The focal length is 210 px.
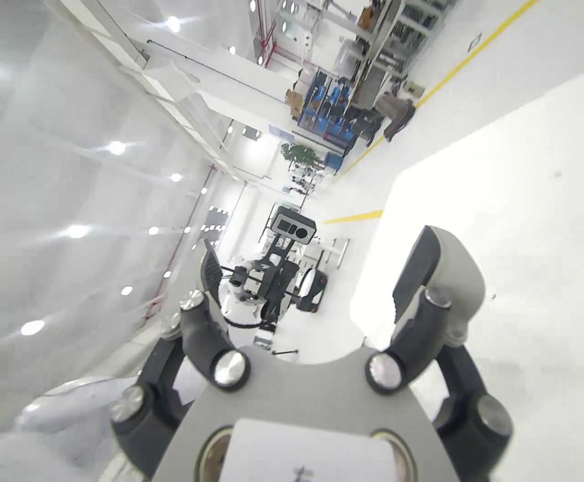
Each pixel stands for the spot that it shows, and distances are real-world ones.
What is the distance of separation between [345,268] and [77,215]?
5.27 metres

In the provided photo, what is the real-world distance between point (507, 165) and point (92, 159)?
19.861 feet

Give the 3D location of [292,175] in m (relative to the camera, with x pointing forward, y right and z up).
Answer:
(7.201, -0.599, 1.746)

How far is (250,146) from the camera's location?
295.04 inches

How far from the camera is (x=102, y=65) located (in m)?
3.82

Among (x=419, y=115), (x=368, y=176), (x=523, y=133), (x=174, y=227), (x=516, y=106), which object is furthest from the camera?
(x=174, y=227)

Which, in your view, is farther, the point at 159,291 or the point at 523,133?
the point at 159,291

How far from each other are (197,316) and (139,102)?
21.844 feet

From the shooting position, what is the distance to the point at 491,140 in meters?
0.45

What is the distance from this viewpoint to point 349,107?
3.88m

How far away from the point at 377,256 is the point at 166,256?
796.4cm

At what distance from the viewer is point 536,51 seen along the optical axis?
1.22 meters

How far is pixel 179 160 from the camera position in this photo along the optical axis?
6289 mm

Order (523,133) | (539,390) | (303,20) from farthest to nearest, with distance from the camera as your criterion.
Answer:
(303,20), (523,133), (539,390)

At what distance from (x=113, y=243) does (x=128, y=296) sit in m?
1.79

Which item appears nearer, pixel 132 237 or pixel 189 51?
pixel 189 51

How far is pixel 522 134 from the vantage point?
380 mm

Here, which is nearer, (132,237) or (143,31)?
(143,31)

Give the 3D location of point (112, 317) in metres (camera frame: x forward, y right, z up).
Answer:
(5.360, -5.184, -2.436)

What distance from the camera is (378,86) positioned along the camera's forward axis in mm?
3656

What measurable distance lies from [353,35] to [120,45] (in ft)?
14.06

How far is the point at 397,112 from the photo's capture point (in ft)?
8.98

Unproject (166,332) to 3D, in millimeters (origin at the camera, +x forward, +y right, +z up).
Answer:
(72, -51, -38)
